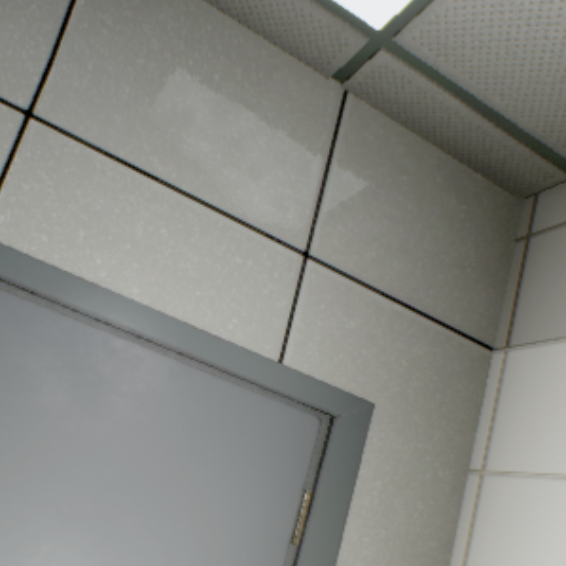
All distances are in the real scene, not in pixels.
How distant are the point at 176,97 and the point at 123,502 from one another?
52.1 inches

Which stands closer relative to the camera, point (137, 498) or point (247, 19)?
point (137, 498)

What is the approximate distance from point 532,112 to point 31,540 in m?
2.18

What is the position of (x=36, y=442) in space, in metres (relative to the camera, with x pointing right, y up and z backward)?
(-0.69, -0.45, -1.58)

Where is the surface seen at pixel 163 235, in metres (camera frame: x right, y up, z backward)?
(-0.39, 0.14, -1.95)

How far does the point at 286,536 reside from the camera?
189cm

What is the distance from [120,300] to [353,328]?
2.85ft

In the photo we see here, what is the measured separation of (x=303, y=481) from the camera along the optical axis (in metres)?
1.97

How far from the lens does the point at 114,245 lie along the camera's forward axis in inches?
73.3

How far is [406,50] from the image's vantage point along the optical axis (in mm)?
2253

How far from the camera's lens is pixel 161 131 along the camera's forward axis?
2.04 m

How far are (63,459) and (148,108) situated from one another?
1.15 m

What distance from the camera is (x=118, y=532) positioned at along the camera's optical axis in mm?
1627

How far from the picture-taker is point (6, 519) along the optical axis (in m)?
1.49

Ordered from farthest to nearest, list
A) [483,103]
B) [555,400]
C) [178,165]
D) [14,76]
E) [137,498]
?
[483,103] → [555,400] → [178,165] → [14,76] → [137,498]

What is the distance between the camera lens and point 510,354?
2473mm

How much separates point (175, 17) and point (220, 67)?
0.21m

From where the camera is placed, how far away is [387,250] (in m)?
2.40

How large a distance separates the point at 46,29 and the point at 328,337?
134 cm

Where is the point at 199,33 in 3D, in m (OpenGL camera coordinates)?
(-0.30, 0.83, -2.21)

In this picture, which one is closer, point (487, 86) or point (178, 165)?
point (178, 165)

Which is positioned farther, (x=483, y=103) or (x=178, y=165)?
(x=483, y=103)

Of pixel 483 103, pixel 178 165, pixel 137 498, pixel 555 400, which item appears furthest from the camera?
pixel 483 103
